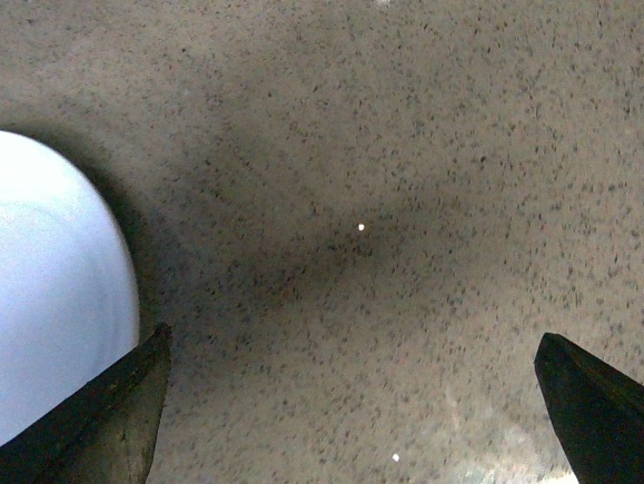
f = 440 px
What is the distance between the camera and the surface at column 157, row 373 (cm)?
Looks like 9.0 cm.

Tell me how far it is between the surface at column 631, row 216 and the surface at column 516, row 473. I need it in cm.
Somewhere around 12.6 cm.

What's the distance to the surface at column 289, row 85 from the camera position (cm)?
The surface at column 289, row 85 sits about 24.5 cm away.

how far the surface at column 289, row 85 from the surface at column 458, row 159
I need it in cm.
I get 10.0 cm.

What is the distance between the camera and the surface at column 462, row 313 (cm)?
The camera is 20.9 cm from the surface at column 462, row 313.

